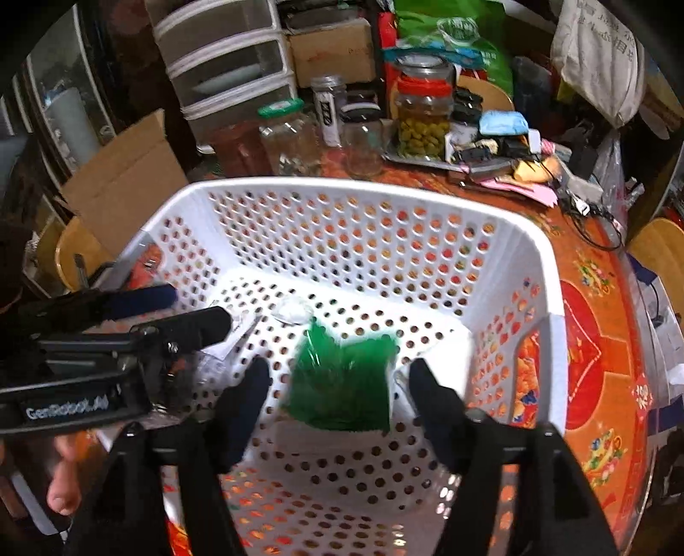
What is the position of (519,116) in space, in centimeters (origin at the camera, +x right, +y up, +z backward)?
(32.8, 32.5, -31.4)

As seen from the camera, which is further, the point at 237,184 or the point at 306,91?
the point at 306,91

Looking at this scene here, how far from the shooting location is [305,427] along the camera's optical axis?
0.639ft

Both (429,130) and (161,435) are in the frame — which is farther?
(429,130)

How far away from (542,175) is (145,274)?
570mm

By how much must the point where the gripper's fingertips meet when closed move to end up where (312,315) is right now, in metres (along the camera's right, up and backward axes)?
(-0.028, 0.015, -0.124)

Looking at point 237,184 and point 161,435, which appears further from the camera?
point 237,184

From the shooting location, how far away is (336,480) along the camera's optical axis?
6.59 inches

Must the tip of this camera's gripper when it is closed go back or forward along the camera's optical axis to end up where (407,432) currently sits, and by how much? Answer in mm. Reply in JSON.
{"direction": "forward", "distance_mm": 52}

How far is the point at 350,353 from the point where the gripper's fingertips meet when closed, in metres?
0.09

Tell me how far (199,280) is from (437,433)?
27.6cm

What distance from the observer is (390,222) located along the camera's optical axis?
0.614 feet

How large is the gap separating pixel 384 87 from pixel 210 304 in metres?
0.83

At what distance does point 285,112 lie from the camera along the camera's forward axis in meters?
0.28

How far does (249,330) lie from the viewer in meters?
0.25

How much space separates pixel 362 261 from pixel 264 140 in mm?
245

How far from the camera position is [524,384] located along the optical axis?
0.19 meters

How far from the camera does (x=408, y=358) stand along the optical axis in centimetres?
21.7

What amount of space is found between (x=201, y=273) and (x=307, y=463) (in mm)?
223

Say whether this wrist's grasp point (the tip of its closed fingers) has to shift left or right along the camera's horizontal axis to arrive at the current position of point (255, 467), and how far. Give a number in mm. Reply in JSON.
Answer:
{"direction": "left", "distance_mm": 74}

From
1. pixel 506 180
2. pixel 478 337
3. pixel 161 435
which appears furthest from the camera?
pixel 506 180

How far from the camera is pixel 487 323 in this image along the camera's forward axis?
186mm

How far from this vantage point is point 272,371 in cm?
22.6

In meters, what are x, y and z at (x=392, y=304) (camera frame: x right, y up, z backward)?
(0.049, -0.010, -0.246)

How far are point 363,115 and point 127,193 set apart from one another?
0.42 metres

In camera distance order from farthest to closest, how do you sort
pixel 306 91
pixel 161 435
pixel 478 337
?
1. pixel 306 91
2. pixel 478 337
3. pixel 161 435

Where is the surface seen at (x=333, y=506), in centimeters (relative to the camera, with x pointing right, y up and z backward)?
(-0.5, -16.5, -15.5)
